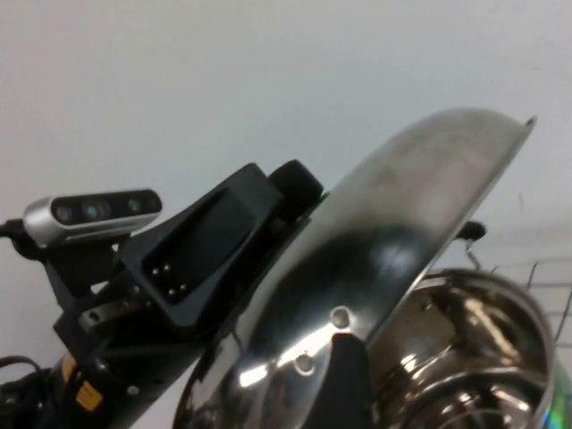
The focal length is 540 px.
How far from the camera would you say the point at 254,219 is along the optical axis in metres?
0.220

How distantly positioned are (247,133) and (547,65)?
344 millimetres

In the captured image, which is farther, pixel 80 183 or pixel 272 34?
pixel 80 183

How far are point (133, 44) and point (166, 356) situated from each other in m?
0.528

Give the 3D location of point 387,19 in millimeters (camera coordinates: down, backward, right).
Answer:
(-193, -510, 96)

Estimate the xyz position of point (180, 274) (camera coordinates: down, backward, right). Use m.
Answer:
(0.020, -0.229, -0.044)

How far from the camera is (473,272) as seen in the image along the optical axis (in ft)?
1.439

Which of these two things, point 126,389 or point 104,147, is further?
point 104,147

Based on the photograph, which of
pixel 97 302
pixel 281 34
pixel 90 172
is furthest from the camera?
pixel 90 172

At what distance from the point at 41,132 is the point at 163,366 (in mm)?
708

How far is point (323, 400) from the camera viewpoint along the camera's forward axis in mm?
86

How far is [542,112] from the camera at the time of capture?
19.07 inches

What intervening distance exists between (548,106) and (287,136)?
0.936ft

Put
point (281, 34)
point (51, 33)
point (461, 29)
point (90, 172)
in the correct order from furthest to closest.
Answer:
point (90, 172) > point (51, 33) > point (281, 34) > point (461, 29)

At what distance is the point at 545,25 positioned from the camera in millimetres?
447

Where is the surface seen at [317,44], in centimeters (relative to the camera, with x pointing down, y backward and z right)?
(-18.7, -56.0, 3.4)

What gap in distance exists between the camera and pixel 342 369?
95mm

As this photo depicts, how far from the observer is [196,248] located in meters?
0.227

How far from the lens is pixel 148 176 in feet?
2.650

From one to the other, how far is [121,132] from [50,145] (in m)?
0.156

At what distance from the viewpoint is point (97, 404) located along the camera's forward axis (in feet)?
0.795

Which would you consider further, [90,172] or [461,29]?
[90,172]

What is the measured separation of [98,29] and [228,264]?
1.845 feet
